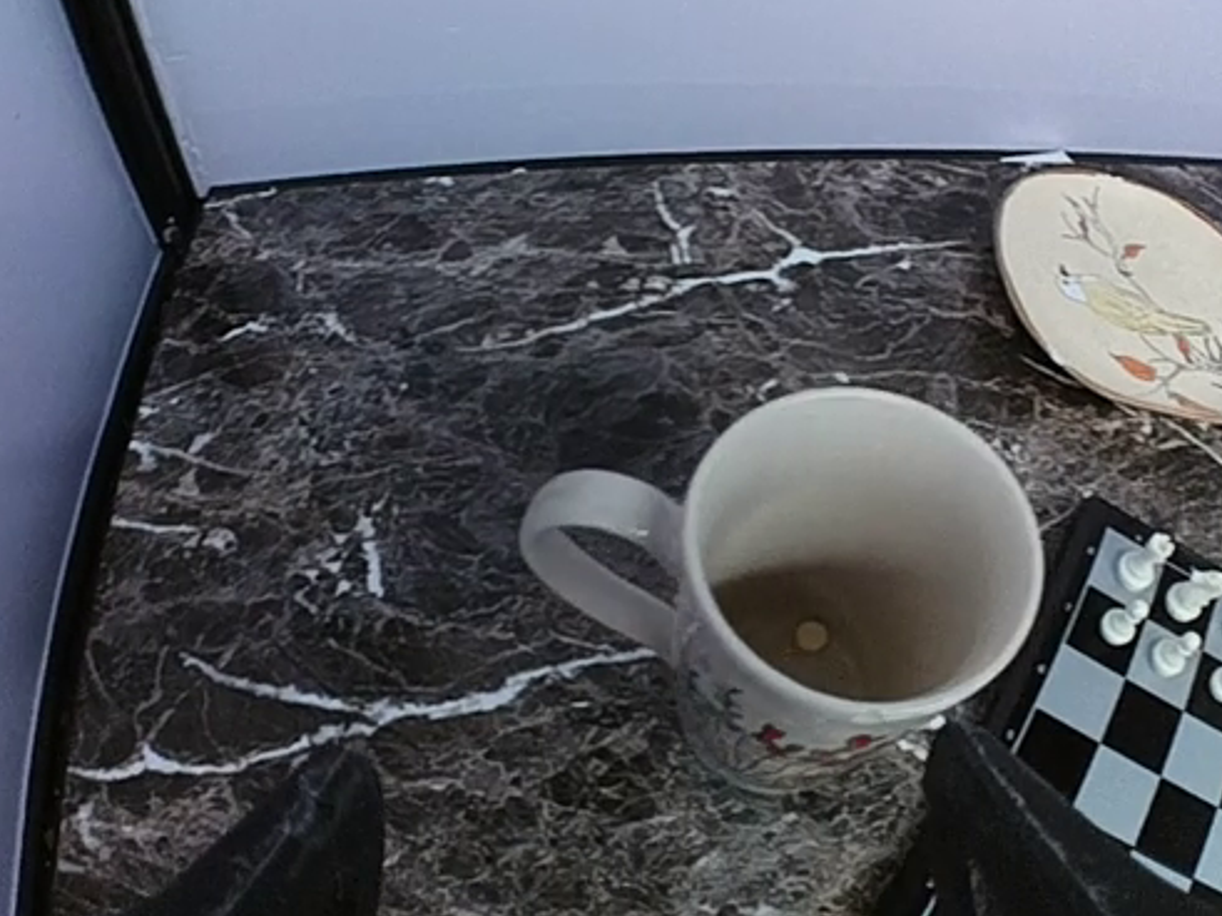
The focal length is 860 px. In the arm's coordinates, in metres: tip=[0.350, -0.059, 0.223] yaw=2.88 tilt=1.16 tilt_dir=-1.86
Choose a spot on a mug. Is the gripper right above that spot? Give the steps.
Mug: at (852, 556)
Where the gripper would land: (620, 910)
Offset right in the image ~ 0.074 m
Offset up in the image ~ 0.104 m
Image right, in the arm's axes = (cos(yaw), sin(yaw)) = (cos(2.88), sin(2.88)) = (-0.966, 0.259)
Image up, in the arm's axes = (-sin(yaw), cos(yaw)) = (-0.259, -0.966)
Move = offset right * image right + offset up * image up = 0.074 * (-0.966, 0.259) + 0.104 * (-0.259, -0.966) = (-0.098, -0.081) m
Goal = tip + move = (0.350, -0.059) + (-0.098, -0.081) = (0.252, -0.140) m
Distance to move = sqrt((-0.098)**2 + (-0.081)**2) = 0.127 m
Lined up (within 0.02 m)? 0.127 >= 0.02, so no
